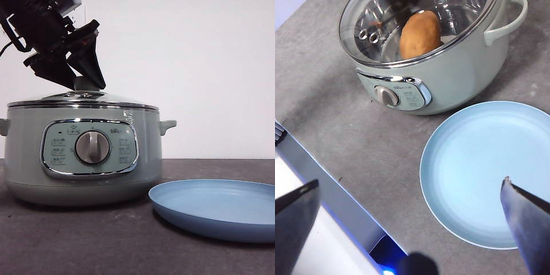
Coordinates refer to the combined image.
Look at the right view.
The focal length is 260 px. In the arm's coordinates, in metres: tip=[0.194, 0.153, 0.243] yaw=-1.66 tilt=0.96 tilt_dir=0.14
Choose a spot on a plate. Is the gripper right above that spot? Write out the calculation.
Plate: pixel (499, 149)
Where the gripper would land: (466, 252)
Offset right in the image: about 0.060 m
Offset up in the image: about 0.130 m
Image right, in the arm's axes = (cos(yaw), sin(yaw)) = (cos(-1.66), sin(-1.66)) = (-0.089, -0.996)
Image up, in the arm's axes = (-sin(yaw), cos(yaw)) = (0.996, -0.089)
Move = offset right * image right + offset up * image up = 0.060 * (-0.089, -0.996) + 0.130 * (0.996, -0.089) = (0.124, -0.071) m
Target = tip + move = (0.194, 0.153) + (0.124, -0.071) = (0.318, 0.082) m
Length of the move = sqrt(0.124^2 + (-0.071)^2) = 0.143 m
Lined up (within 0.02 m)? 0.143 >= 0.02, so no
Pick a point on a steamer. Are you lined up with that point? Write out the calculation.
Steamer: pixel (464, 69)
Where the gripper would land: (466, 252)
Offset right in the image: about 0.031 m
Offset up in the image: about 0.206 m
Image right, in the arm's axes = (cos(yaw), sin(yaw)) = (cos(-1.66), sin(-1.66)) = (-0.089, -0.996)
Image up, in the arm's axes = (-sin(yaw), cos(yaw)) = (0.996, -0.089)
Move = offset right * image right + offset up * image up = 0.031 * (-0.089, -0.996) + 0.206 * (0.996, -0.089) = (0.202, -0.049) m
Target = tip + move = (0.194, 0.153) + (0.202, -0.049) = (0.396, 0.104) m
Length of the move = sqrt(0.202^2 + (-0.049)^2) = 0.208 m
Lined up (within 0.02 m)? 0.208 >= 0.02, so no
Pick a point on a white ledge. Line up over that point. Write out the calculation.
White ledge: pixel (293, 172)
Where the gripper would land: (466, 252)
Offset right in the image: about -0.310 m
Offset up in the image: about 0.149 m
Image right, in the arm's axes = (cos(yaw), sin(yaw)) = (cos(-1.66), sin(-1.66)) = (-0.089, -0.996)
Image up, in the arm's axes = (-sin(yaw), cos(yaw)) = (0.996, -0.089)
Move = offset right * image right + offset up * image up = -0.310 * (-0.089, -0.996) + 0.149 * (0.996, -0.089) = (0.176, 0.295) m
Target = tip + move = (0.194, 0.153) + (0.176, 0.295) = (0.370, 0.448) m
Length of the move = sqrt(0.176^2 + 0.295^2) = 0.344 m
Lined up before the move (within 0.02 m)? 0.344 >= 0.02, so no
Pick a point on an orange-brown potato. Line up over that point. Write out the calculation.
Orange-brown potato: pixel (420, 34)
Where the gripper would land: (466, 252)
Offset right in the image: about -0.025 m
Offset up in the image: about 0.278 m
Image right, in the arm's axes = (cos(yaw), sin(yaw)) = (cos(-1.66), sin(-1.66)) = (-0.089, -0.996)
Image up, in the arm's axes = (-sin(yaw), cos(yaw)) = (0.996, -0.089)
Move = offset right * image right + offset up * image up = -0.025 * (-0.089, -0.996) + 0.278 * (0.996, -0.089) = (0.279, 0.000) m
Target = tip + move = (0.194, 0.153) + (0.279, 0.000) = (0.473, 0.153) m
Length of the move = sqrt(0.279^2 + 0.000^2) = 0.279 m
Lined up before the move (within 0.02 m)? 0.279 >= 0.02, so no
